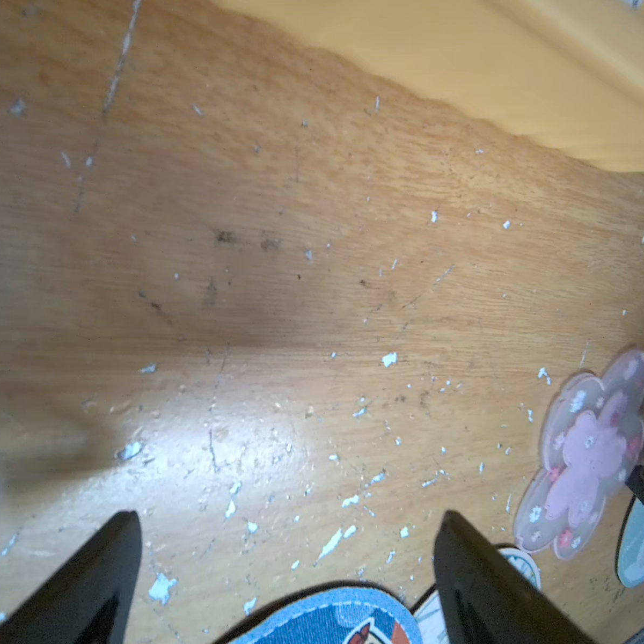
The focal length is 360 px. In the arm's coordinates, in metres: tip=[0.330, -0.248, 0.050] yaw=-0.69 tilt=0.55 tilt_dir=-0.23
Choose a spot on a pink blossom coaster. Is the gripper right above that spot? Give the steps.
Pink blossom coaster: at (594, 432)
Spot straight below the gripper: (222, 453)
Error right in the image ≈ 0.273 m
Error up in the image ≈ -0.062 m (measured parallel to the ground, though from here the point appears above the landing spot)
Image right, in the arm's axes = (cos(yaw), sin(yaw)) = (cos(-0.69), sin(-0.69)) = (0.771, -0.637)
Image up, in the arm's axes = (-sin(yaw), cos(yaw)) = (0.637, 0.771)
Move = error right * image right + error up * image up = 0.273 * (0.771, -0.637) + (-0.062) * (0.637, 0.771) = (0.171, -0.222) m
New position = tip + move = (0.330, -0.248) + (0.171, -0.222) = (0.501, -0.470) m
Length of the move = sqrt(0.171^2 + (-0.222)^2) = 0.280 m
Lined up (within 0.02 m)? 0.280 >= 0.02, so no
